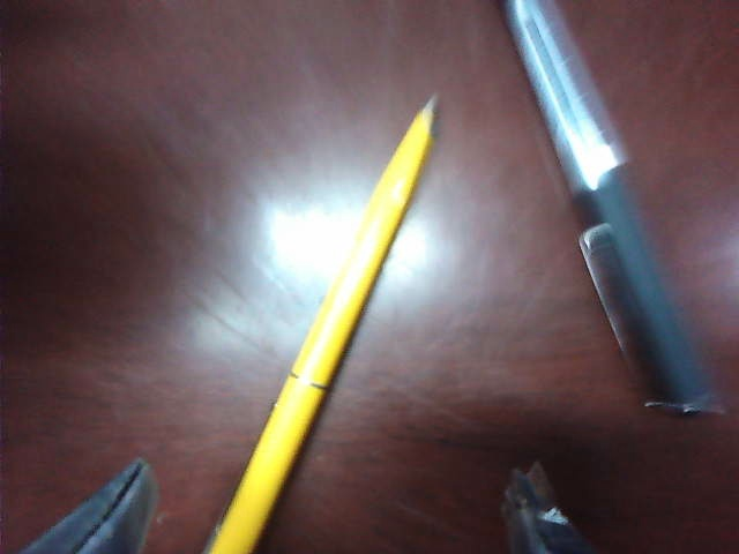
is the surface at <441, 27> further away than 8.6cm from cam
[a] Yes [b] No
a
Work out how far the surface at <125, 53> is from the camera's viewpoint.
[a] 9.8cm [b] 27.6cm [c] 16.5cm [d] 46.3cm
c
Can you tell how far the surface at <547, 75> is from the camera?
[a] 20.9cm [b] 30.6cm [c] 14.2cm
c
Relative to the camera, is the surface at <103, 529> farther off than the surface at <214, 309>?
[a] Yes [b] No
b
